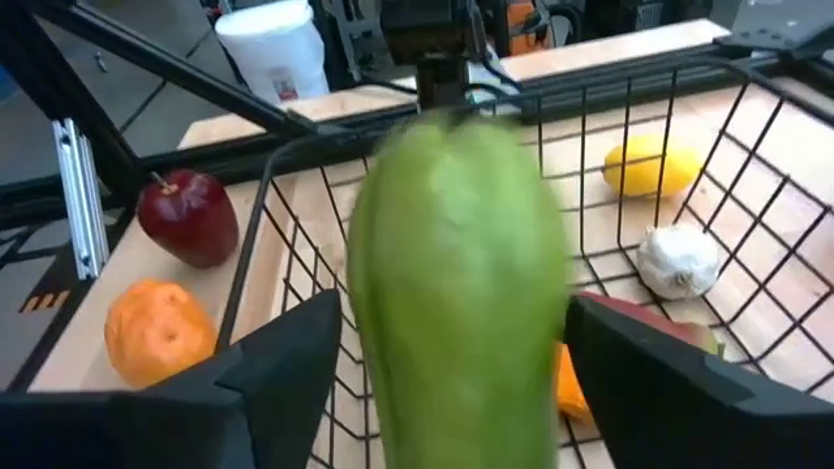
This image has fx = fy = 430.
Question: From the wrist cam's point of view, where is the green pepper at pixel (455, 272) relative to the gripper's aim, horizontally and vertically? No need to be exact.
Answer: left by 0 centimetres, up by 2 centimetres

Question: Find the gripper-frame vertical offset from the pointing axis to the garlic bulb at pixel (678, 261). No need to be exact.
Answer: down by 5 centimetres

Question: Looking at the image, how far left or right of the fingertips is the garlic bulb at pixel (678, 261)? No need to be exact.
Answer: right by 15 centimetres

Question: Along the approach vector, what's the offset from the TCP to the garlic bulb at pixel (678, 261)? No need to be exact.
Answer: 14 centimetres

